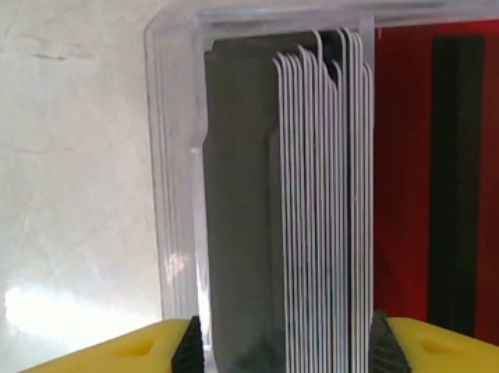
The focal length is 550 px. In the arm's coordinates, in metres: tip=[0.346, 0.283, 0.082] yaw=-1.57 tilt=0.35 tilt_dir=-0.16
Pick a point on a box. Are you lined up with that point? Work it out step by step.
Box: pixel (173, 223)
Where the gripper would land: (282, 320)
Offset right in the picture ≈ -0.029 m
Offset up in the picture ≈ 0.004 m
Picture right, in the arm's axes = (cos(yaw), sin(yaw)) = (cos(-1.57), sin(-1.57)) = (0.001, -1.000)
Picture up, in the arm's axes = (-sin(yaw), cos(yaw)) = (1.000, 0.001)
Move = offset right × picture right + offset up × picture up = -0.029 × (0.001, -1.000) + 0.004 × (1.000, 0.001) = (0.004, 0.029) m
Goal = tip + move = (0.346, 0.283) + (0.004, 0.029) = (0.350, 0.312) m
Distance to move = √(0.004² + 0.029²) = 0.029 m
Lined up (within 0.02 m)? 0.029 ≥ 0.02, so no
